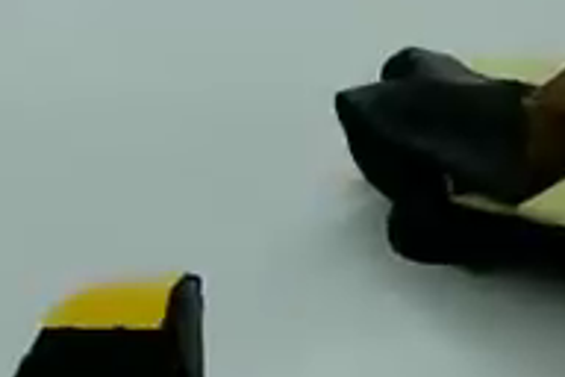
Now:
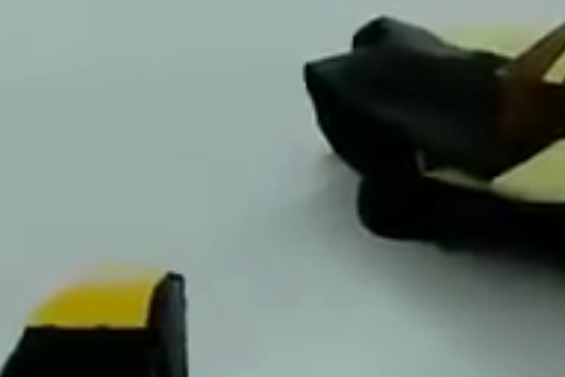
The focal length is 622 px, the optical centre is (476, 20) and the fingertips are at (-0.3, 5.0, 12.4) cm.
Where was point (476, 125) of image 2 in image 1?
[503, 152]
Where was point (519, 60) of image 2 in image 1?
[545, 88]
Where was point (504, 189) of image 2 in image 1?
[531, 214]
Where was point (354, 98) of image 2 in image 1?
[386, 127]
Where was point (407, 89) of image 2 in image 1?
[436, 117]
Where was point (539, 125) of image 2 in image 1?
out of view
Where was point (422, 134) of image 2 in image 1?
[451, 160]
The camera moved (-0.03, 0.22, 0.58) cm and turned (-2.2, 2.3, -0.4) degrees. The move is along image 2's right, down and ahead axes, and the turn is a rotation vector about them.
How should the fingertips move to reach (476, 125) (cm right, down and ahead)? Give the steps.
Match in image 1: (503, 152)
Lens distortion: small
Without the rotation = (503, 152) rotated by (2.2, -2.3, 0.4) degrees = (477, 127)
Shift in y = 127 - 125 = 2 px, too small to triangulate
Depth: about 21.1 cm
Right of the camera = (x - centre x) * depth / focal length = (476 - 476) * 21.1 / 622 = 0.0 cm
Down from the camera = (y - centre y) * depth / focal length = (125 - 20) * 21.1 / 622 = 3.6 cm
Offset = (right, down, depth) - fingertips = (0.0, 3.6, 21.1) - (-0.3, 5.0, 12.4) = (0.3, -1.4, 8.7) cm
Is that point where the fingertips would close? no
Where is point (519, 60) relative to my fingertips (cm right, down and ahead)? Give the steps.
Match in image 1: (545, 88)
Lens distortion: small
Without the rotation = (545, 88) rotated by (2.2, -2.3, 0.4) degrees = (519, 64)
Shift in y = 64 - 60 = 4 px, too small to triangulate
Depth: about 23.3 cm
Right of the camera = (x - centre x) * depth / focal length = (519 - 476) * 23.3 / 622 = 1.6 cm
Down from the camera = (y - centre y) * depth / focal length = (60 - 20) * 23.3 / 622 = 1.5 cm
Offset = (right, down, depth) - fingertips = (1.6, 1.5, 23.3) - (-0.3, 5.0, 12.4) = (1.9, -3.5, 10.9) cm
Is that point where the fingertips would close? no
